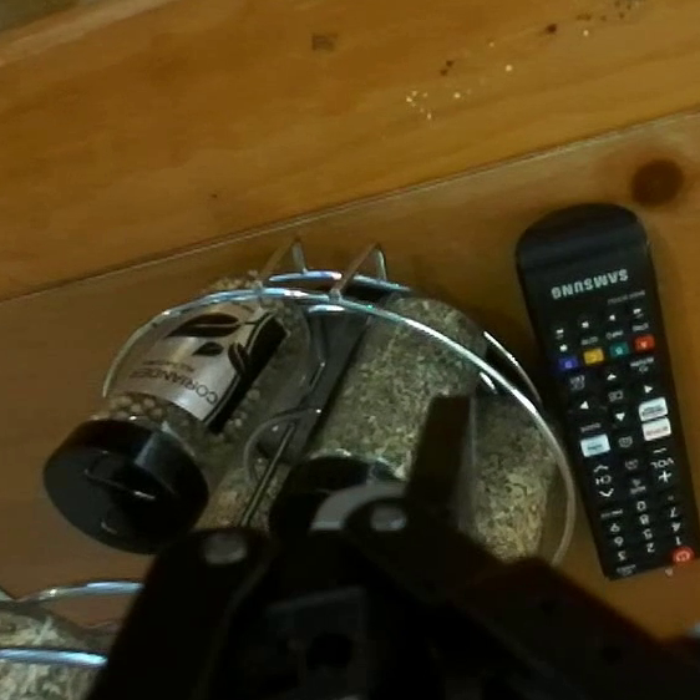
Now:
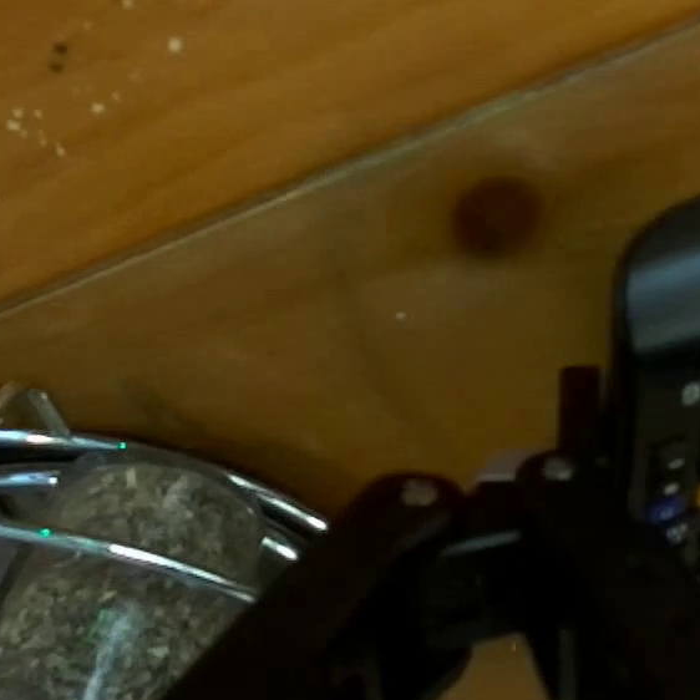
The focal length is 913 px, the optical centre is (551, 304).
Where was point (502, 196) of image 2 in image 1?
[662, 170]
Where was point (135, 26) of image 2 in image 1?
[491, 56]
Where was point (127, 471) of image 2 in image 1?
[423, 302]
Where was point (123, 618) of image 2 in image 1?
[429, 370]
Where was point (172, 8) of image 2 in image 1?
[513, 49]
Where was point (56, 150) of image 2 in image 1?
[427, 115]
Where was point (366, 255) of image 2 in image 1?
[578, 196]
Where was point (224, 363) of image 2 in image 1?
[477, 252]
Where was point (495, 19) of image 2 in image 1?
[678, 74]
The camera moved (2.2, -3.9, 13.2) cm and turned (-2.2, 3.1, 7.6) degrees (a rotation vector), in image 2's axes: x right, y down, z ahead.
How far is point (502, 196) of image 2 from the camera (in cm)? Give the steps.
In image 1: (662, 170)
Lens distortion: small
Corrected for the turn = (662, 170) rotated by (2.2, -3.1, -7.6) degrees = (592, 124)
Shift in x = 592 - 502 = 90 px
Pixels from centre = 592 - 551 = 41 px
Depth = (focal length * move right - pixels from centre * move ahead) / shift = (913 * 2.2 - 41 * 13.2) / 90 = (2008.6 - 541.2) / 90 = 1467.4 / 90 = 16.3 cm
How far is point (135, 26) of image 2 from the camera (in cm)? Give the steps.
In image 1: (491, 56)
Lens distortion: small
Corrected for the turn = (491, 56) rotated by (2.2, -3.1, -7.6) degrees = (405, 30)
Shift in x = 405 - 135 = 270 px
Pixels from centre = 405 - 551 = -146 px
Depth = (focal length * move right - pixels from centre * move ahead) / shift = (913 * 2.2 - (-146) * 13.2) / 270 = (2008.6 - (-1927.2)) / 270 = 3935.8 / 270 = 14.6 cm
